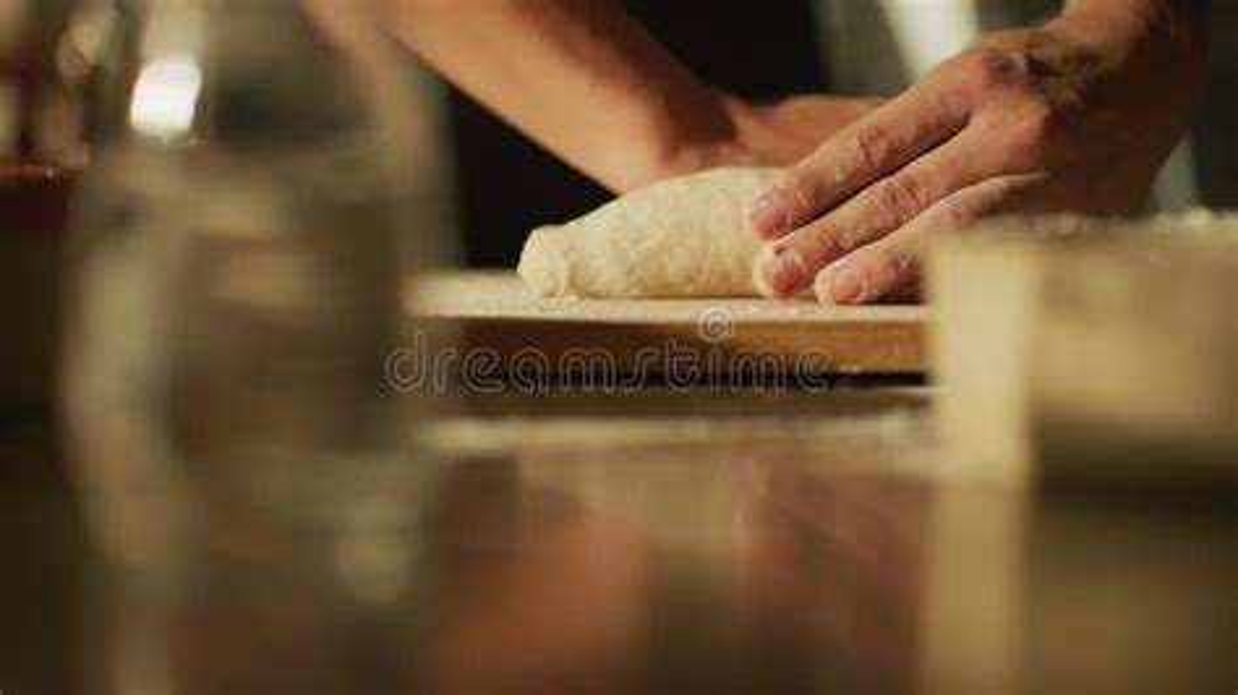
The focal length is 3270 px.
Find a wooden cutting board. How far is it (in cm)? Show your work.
Pixel: (662, 330)
Edge pixels: (411, 309), (923, 346)
Size in pixels = √((923 − 411)² + (346 − 309)²) = 513 px
True size ≈ 21.0 cm
Depth = focal length × true size ÷ size in pixels = 3270 × 21.0 ÷ 513 = 133.9 cm
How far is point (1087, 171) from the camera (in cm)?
161.9
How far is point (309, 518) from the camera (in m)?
0.90
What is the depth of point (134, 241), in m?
0.91
